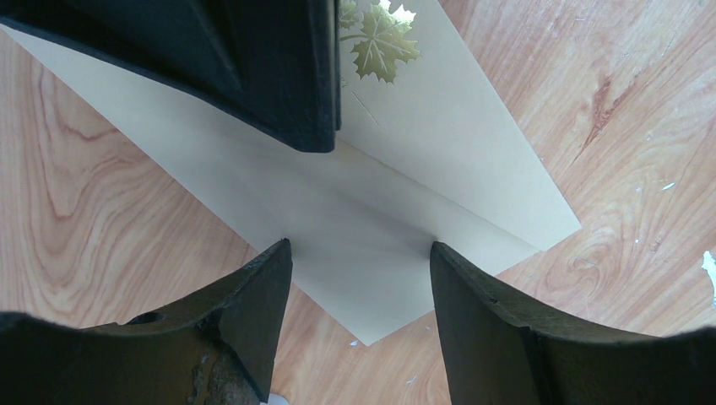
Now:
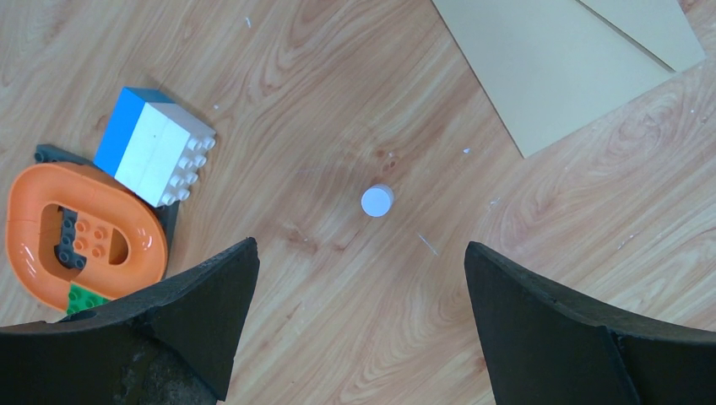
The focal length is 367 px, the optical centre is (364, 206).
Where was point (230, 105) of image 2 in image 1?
hidden
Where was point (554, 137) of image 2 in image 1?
hidden
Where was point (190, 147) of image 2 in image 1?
out of view
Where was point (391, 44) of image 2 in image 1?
[192, 255]
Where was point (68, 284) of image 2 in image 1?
out of view
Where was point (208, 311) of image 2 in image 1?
on the gripper
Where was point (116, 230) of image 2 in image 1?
out of view
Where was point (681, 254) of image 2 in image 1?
hidden
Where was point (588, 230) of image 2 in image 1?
hidden
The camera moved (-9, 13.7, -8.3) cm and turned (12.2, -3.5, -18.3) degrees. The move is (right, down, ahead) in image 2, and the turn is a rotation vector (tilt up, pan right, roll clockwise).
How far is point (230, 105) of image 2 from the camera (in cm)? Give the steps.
Same point in image 1: hidden, so can't triangulate
Depth by eye ≈ 26.8 cm
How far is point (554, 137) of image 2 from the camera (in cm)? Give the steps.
Same point in image 1: hidden, so can't triangulate
Depth by eye ≈ 23.2 cm
